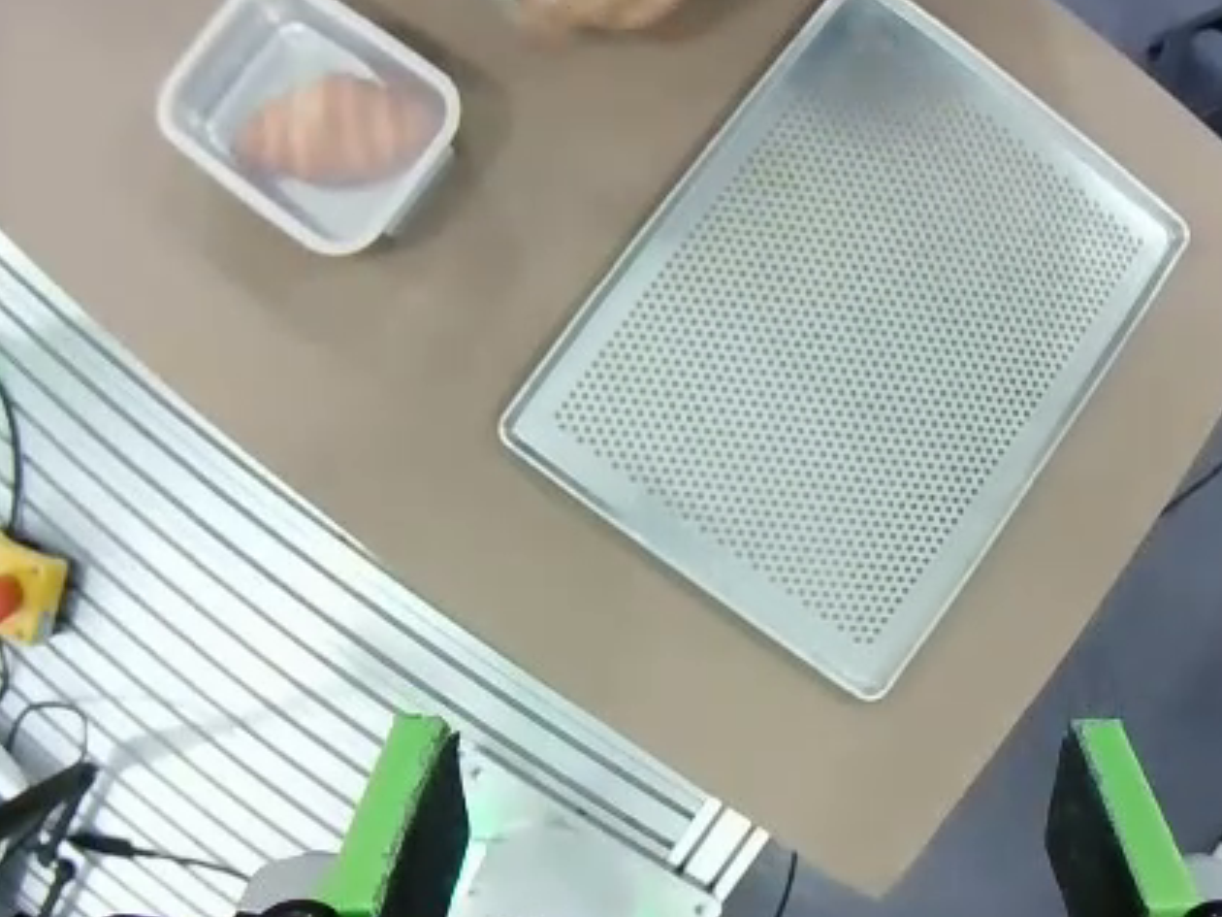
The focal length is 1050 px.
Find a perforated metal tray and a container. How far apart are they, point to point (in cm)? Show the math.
Perforated metal tray: at (827, 368), depth: about 68.7 cm
Container: at (277, 33), depth: about 63.8 cm
Difference across the image: about 44.3 cm
Depth difference = 68.7 - 63.8 = 4.9 cm
Straight-line distance = sqrt(difference across the image^2 + depth difference^2) = sqrt(44.3^2 + 4.9^2) = 44.6 cm
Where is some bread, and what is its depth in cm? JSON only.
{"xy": [341, 132], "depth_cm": 61.4}
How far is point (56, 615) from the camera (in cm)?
75.4
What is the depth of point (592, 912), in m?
0.699
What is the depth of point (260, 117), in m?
0.615
